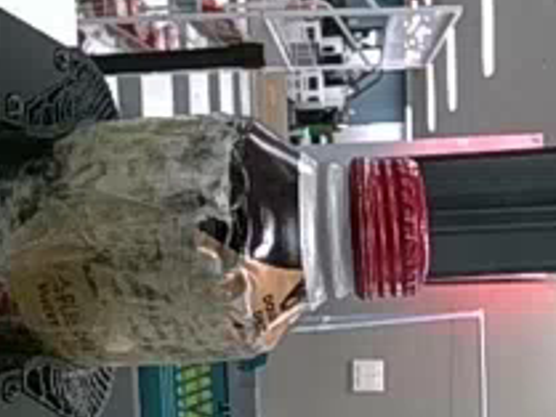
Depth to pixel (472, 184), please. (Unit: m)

The depth is 1.500 m.

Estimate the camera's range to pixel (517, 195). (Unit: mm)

Roughly 1455 mm from the viewpoint.

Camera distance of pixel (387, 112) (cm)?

I'd estimate 759.7 cm.

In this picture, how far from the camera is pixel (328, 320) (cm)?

About 220.0 cm.

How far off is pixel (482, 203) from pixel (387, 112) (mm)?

Close to 6337 mm.

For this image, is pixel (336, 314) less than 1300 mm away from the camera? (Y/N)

N

